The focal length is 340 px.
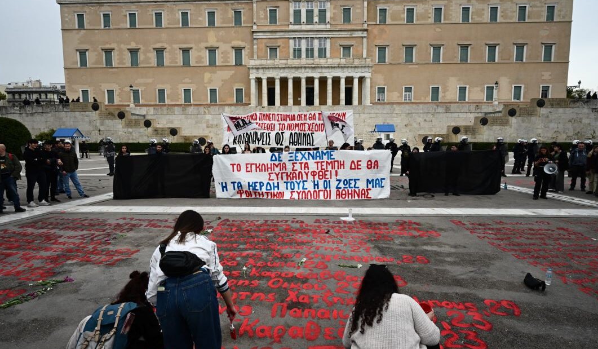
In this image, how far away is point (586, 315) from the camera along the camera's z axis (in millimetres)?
3837

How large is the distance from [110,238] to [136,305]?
4.70 meters

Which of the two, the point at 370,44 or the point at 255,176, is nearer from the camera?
the point at 255,176

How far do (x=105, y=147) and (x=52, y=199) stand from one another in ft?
18.7

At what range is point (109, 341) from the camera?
2.39m

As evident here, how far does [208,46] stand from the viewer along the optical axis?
45422 mm

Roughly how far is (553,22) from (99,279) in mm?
55467

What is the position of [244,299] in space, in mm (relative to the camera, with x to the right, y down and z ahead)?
(-667, 1525, 4183)

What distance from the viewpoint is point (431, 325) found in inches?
87.8

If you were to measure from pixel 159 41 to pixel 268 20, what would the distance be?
14846 millimetres

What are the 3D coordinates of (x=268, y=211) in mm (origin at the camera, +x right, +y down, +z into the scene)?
(-782, 954, 8779)

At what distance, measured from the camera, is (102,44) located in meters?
45.7

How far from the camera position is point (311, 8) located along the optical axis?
145 feet

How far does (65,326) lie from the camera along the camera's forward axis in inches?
145

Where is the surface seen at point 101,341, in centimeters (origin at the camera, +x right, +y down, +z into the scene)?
(-137, 116, 238)

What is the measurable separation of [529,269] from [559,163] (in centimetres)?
919

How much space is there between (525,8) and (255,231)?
5154cm

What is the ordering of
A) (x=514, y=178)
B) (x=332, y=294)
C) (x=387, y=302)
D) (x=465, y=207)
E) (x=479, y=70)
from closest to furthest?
1. (x=387, y=302)
2. (x=332, y=294)
3. (x=465, y=207)
4. (x=514, y=178)
5. (x=479, y=70)

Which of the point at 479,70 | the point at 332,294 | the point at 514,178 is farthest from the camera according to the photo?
the point at 479,70

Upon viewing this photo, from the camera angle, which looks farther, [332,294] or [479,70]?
[479,70]

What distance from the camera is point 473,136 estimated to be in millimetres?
29724

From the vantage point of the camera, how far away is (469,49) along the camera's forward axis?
44.1 m

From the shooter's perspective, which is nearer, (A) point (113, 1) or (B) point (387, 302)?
(B) point (387, 302)
